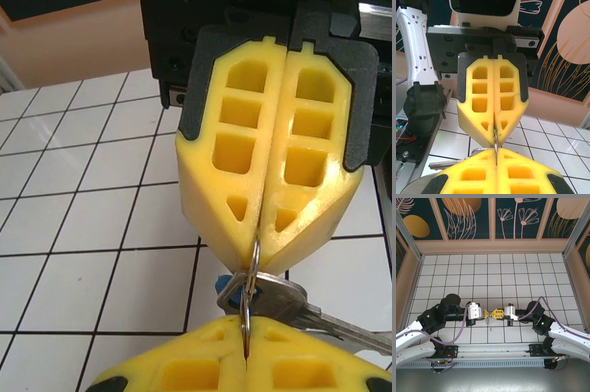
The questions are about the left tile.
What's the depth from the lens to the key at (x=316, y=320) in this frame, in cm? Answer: 10.6cm.
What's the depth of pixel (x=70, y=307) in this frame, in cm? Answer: 43.7cm.
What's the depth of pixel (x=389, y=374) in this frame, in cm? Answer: 6.2cm.
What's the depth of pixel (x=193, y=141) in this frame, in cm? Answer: 10.1cm.
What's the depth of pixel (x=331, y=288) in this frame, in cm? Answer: 35.0cm.
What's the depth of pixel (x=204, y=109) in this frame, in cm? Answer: 10.4cm.
